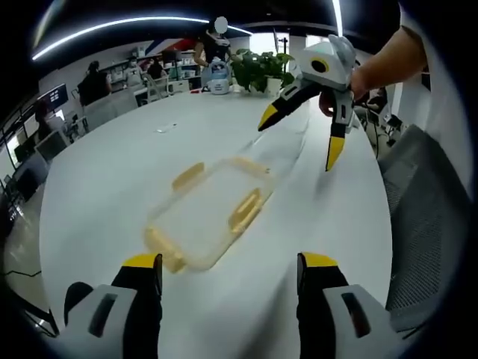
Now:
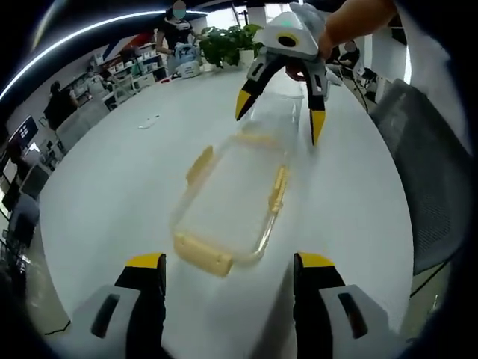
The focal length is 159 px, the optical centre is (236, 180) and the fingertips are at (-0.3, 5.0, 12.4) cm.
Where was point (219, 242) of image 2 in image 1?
[179, 244]
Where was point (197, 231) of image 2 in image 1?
[166, 230]
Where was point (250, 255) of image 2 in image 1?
[201, 263]
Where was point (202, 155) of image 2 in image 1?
[190, 168]
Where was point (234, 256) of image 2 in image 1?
[188, 260]
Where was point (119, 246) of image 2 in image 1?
[101, 229]
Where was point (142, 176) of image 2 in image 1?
[142, 174]
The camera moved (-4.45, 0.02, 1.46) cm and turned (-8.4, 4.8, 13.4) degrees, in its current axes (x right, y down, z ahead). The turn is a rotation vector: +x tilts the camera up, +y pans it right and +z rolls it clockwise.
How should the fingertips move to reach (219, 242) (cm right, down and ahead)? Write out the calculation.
Same point in image 1: (179, 244)
Lens distortion: too large to triangulate
Depth ≈ 15.4 cm
Right of the camera ≈ -1.7 cm
Down from the camera ≈ 6.3 cm
Offset = (right, down, depth) - fingertips = (-1.7, 6.3, 15.4) - (-0.3, 5.0, 12.4) = (-1.4, 1.3, 3.0) cm
Would closing now pinch that exact spot? no
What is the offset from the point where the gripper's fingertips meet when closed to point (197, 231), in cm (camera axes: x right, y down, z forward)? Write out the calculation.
Same point in image 1: (166, 230)
Lens distortion: too large to triangulate
Depth ≈ 16.4 cm
Right of the camera ≈ -4.2 cm
Down from the camera ≈ 5.5 cm
Offset = (right, down, depth) - fingertips = (-4.2, 5.5, 16.4) - (-0.3, 5.0, 12.4) = (-3.9, 0.5, 4.0) cm
Would closing now pinch that exact spot? no
